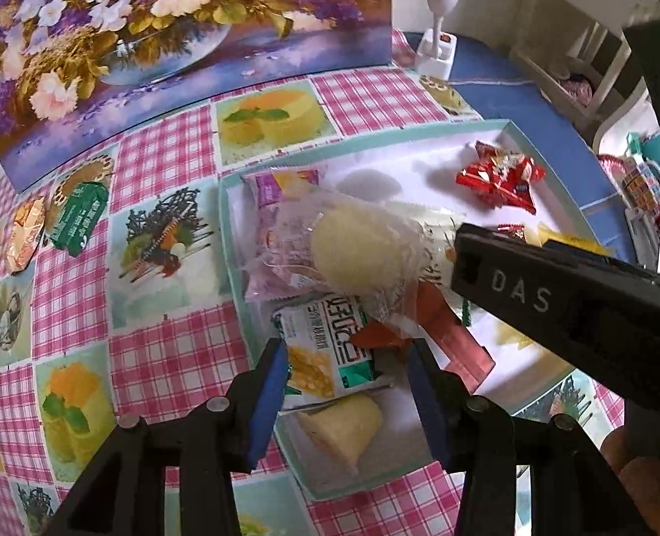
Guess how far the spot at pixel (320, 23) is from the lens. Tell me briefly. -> 27.7 cm or so.
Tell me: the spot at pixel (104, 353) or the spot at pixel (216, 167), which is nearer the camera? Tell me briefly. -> The spot at pixel (104, 353), it seems.
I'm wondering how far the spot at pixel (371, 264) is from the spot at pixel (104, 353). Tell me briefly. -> About 22.3 cm apart.
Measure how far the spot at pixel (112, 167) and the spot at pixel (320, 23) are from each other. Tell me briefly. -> About 29.5 cm, straight-line.
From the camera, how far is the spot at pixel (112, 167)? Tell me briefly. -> Roughly 27.5 cm.
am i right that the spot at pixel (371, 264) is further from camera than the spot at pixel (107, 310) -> nope
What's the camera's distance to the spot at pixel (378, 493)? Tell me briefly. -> 15.7 cm from the camera.
